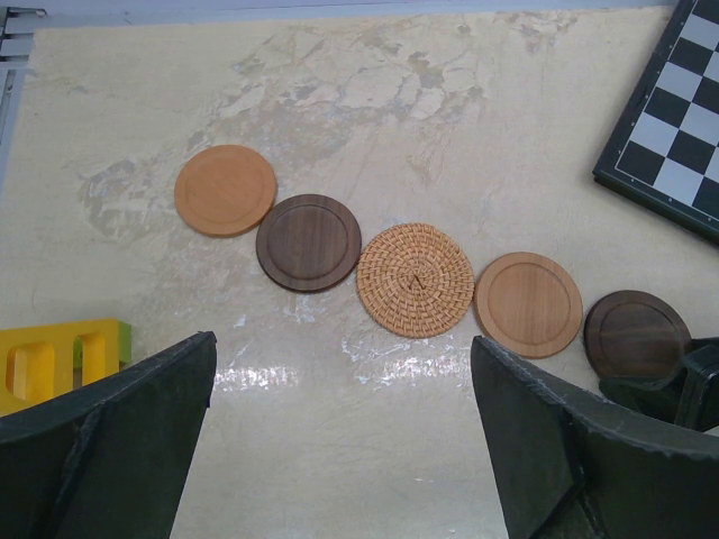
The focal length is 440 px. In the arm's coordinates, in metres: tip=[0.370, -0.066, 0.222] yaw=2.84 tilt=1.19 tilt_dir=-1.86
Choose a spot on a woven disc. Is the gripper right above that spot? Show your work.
Woven disc: at (416, 277)
Going straight down, the gripper lands at: (353, 394)
Offset right in the image ≈ 0.050 m
Offset up in the image ≈ 0.094 m
Image right, in the arm's axes = (cos(yaw), sin(yaw)) = (cos(2.84), sin(2.84)) = (-0.955, 0.297)
Image up, in the arm's axes = (-sin(yaw), cos(yaw)) = (-0.297, -0.955)
Move = offset right × image right + offset up × image up = 0.050 × (-0.955, 0.297) + 0.094 × (-0.297, -0.955) = (-0.076, -0.075) m
New position = tip + move = (0.370, -0.066) + (-0.076, -0.075) = (0.294, -0.141) m
Distance to move = √((-0.076)² + (-0.075)²) = 0.107 m
Lined up (within 0.02 m)? 0.107 ≥ 0.02, so no
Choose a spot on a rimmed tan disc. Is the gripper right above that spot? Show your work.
Rimmed tan disc: at (226, 188)
Going straight down, the gripper lands at: (353, 394)
Offset right in the image ≈ -0.115 m
Offset up in the image ≈ 0.176 m
Image right, in the arm's axes = (cos(yaw), sin(yaw)) = (cos(2.84), sin(2.84)) = (-0.955, 0.297)
Image up, in the arm's axes = (-sin(yaw), cos(yaw)) = (-0.297, -0.955)
Move = offset right × image right + offset up × image up = -0.115 × (-0.955, 0.297) + 0.176 × (-0.297, -0.955) = (0.058, -0.202) m
New position = tip + move = (0.370, -0.066) + (0.058, -0.202) = (0.428, -0.268) m
Distance to move = √(0.058² + (-0.202)²) = 0.210 m
Lined up (within 0.02 m)? 0.210 ≥ 0.02, so no
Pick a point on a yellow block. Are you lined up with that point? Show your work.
Yellow block: at (38, 356)
Going straight down, the gripper lands at: (353, 394)
Offset right in the image ≈ -0.182 m
Offset up in the image ≈ 0.013 m
Image right, in the arm's axes = (cos(yaw), sin(yaw)) = (cos(2.84), sin(2.84)) = (-0.955, 0.297)
Image up, in the arm's axes = (-sin(yaw), cos(yaw)) = (-0.297, -0.955)
Move = offset right × image right + offset up × image up = -0.182 × (-0.955, 0.297) + 0.013 × (-0.297, -0.955) = (0.170, -0.066) m
New position = tip + move = (0.370, -0.066) + (0.170, -0.066) = (0.540, -0.132) m
Distance to move = √(0.170² + (-0.066)²) = 0.182 m
Lined up (within 0.02 m)? 0.182 ≥ 0.02, so no
